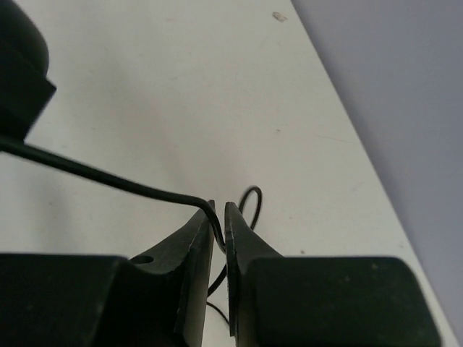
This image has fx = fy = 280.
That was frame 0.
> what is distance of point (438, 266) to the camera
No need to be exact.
About 485 mm.
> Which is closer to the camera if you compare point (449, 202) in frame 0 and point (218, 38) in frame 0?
Point (449, 202) in frame 0.
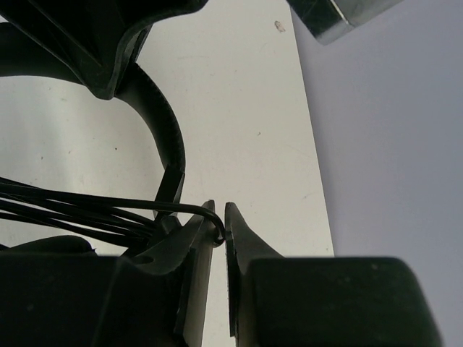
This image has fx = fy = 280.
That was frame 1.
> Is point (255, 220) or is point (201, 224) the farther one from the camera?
Point (255, 220).
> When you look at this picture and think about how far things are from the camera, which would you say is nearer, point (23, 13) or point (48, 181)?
Point (23, 13).
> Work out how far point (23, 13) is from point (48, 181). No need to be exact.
About 248 mm.
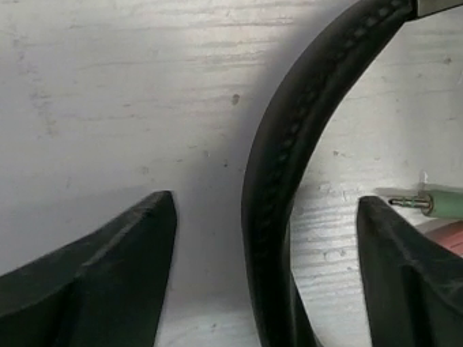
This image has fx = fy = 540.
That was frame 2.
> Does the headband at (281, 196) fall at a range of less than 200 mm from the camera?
Yes.
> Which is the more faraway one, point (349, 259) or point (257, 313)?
Point (349, 259).
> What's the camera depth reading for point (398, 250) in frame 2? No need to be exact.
About 101 mm.
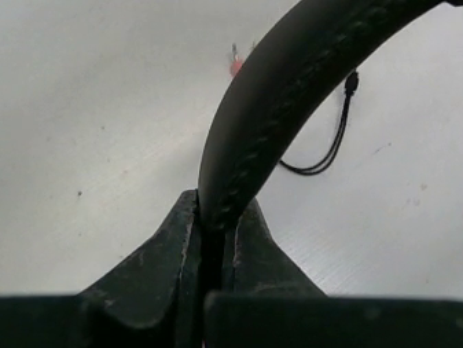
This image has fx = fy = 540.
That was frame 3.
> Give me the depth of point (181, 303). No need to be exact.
About 83 mm.
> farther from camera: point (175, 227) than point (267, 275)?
Yes.
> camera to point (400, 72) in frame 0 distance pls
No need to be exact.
About 457 mm.
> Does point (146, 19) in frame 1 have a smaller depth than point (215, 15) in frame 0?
Yes.
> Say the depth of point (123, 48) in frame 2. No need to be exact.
About 152 mm.
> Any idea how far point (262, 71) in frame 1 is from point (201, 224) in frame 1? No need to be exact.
About 521 mm.
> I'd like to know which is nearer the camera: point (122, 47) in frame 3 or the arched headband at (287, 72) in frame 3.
The arched headband at (287, 72) in frame 3.
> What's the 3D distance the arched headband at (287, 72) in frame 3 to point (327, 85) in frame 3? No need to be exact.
About 8 mm.
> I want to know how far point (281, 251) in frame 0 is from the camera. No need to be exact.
About 426 mm.
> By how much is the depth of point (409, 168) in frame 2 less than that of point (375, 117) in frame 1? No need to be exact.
376 mm.
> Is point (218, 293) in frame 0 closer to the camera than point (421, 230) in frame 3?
Yes.
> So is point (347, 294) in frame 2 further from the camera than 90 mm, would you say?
Yes.
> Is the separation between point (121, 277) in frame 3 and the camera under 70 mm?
No.
